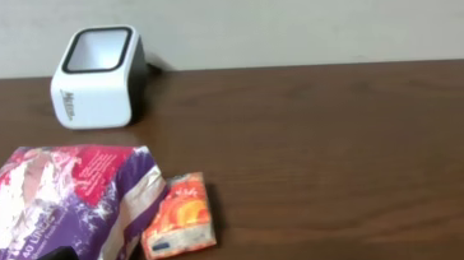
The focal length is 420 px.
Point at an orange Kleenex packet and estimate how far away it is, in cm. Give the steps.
Position in the image: (177, 233)
Opposite edges: (168, 192), (181, 252)
Span in pixels = √((181 - 168)² + (252 - 192)²) = 61 px
True span ≈ 4.6 cm
Distance from the camera = focal length × true span / span in pixels = 420 × 4.6 / 61 = 31.7 cm
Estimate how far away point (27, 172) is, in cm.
29.0
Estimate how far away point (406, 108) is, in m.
0.484
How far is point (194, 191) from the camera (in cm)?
31.9
